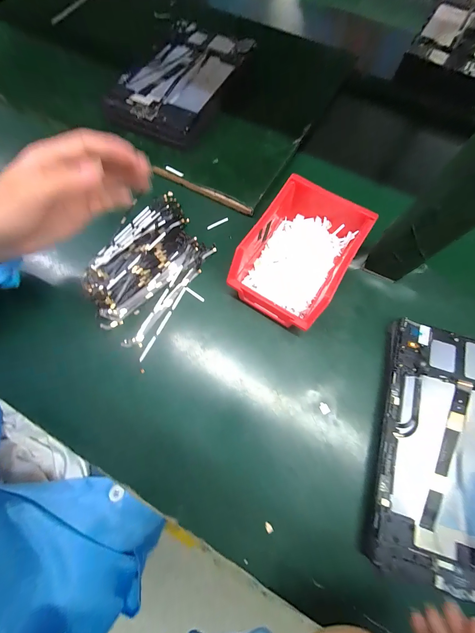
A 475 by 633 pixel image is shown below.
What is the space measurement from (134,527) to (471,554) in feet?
1.350

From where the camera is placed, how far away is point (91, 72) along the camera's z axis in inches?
19.68

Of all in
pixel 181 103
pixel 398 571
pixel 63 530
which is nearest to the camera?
pixel 398 571

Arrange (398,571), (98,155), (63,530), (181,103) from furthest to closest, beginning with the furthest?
(181,103) > (63,530) > (398,571) > (98,155)

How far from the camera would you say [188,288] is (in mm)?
317

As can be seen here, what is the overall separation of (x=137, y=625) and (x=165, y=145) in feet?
3.559

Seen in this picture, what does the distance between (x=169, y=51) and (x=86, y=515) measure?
0.709m

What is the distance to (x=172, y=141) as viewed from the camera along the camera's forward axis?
36.1cm

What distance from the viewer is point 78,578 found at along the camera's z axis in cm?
30.5

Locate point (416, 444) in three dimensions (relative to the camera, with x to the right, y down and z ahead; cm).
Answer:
(17.9, 12.8, 25.0)

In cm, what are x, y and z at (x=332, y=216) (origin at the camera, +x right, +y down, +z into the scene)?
(11.0, -11.6, 29.0)

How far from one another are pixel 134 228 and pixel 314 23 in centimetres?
70.0

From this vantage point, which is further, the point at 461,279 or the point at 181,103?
the point at 181,103

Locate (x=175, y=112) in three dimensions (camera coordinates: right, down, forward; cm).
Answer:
(-9.0, -29.5, 36.0)

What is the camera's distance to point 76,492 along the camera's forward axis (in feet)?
1.109

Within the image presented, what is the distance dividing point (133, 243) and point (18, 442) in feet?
1.147

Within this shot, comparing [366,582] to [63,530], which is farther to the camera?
[63,530]

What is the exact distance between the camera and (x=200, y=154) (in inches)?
14.38

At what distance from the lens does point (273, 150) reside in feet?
1.198

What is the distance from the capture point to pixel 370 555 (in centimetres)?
22.5

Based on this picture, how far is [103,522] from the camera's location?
1.118ft

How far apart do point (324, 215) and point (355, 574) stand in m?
0.359
